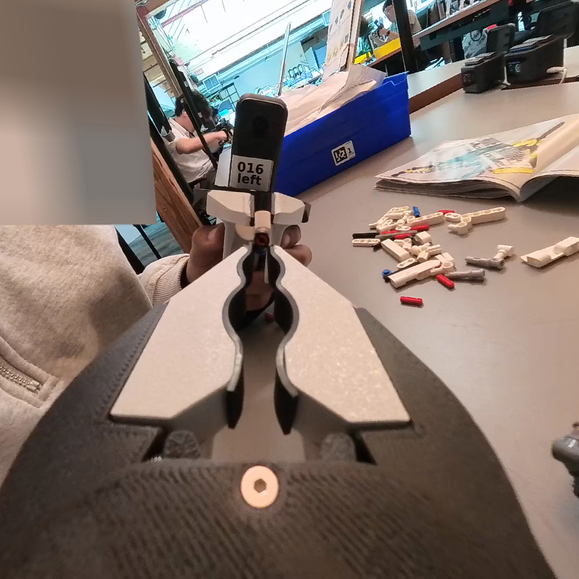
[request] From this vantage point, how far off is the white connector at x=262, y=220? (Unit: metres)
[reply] Looks like 0.148 metres.
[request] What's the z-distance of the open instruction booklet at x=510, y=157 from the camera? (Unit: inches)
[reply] The open instruction booklet at x=510, y=157 sits about 12.3 inches away.
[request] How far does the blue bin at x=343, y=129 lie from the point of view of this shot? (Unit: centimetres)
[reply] Around 53.1 centimetres.
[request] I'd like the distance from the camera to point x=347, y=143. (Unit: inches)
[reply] Roughly 21.6 inches from the viewpoint.
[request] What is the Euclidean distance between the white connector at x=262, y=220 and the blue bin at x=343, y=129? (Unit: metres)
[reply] Looks like 0.467 metres.
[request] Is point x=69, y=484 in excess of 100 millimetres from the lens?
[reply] no
